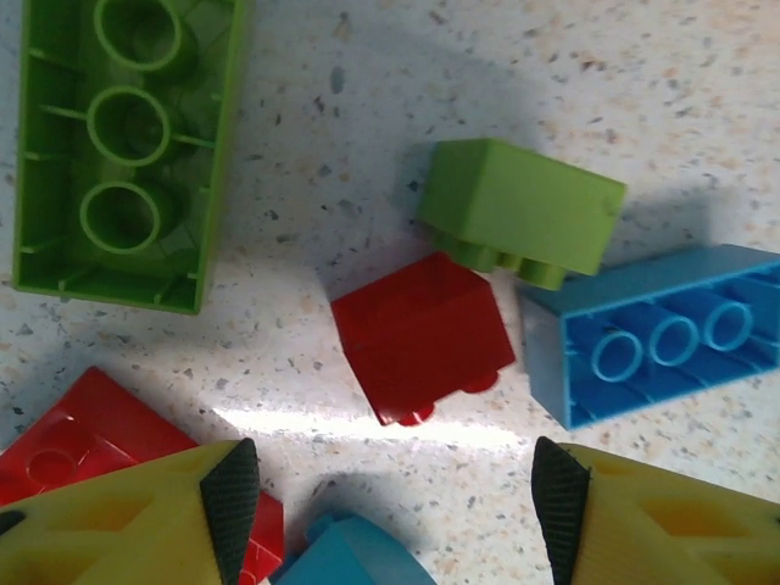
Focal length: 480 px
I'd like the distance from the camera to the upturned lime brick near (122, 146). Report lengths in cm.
8.8 centimetres.
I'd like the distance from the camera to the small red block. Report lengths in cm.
9.2 centimetres.
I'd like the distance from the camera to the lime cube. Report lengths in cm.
8.9 centimetres.
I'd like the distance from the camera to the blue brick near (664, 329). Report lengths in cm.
11.9 centimetres.
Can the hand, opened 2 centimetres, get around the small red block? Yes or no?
No.
